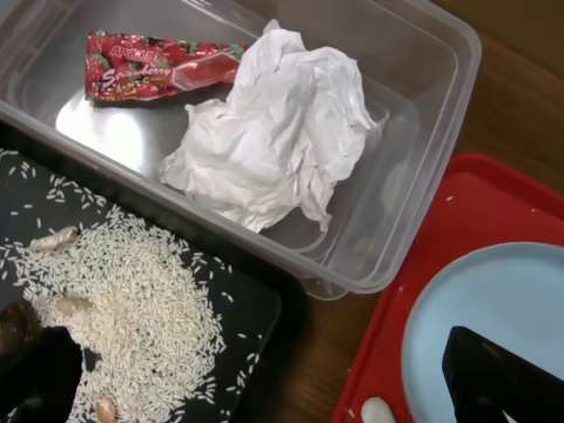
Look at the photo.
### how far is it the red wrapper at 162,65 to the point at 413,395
About 32.0 centimeters.

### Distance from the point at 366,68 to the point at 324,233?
About 14.2 centimeters.

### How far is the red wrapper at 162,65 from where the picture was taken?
About 29.9 centimeters.

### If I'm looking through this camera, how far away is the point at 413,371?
About 29.3 centimeters.

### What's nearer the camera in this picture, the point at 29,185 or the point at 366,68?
The point at 29,185.

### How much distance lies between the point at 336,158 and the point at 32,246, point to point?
About 23.5 centimeters.

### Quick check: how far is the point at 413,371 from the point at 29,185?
About 32.0 centimeters.

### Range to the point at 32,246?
About 26.3 centimeters.

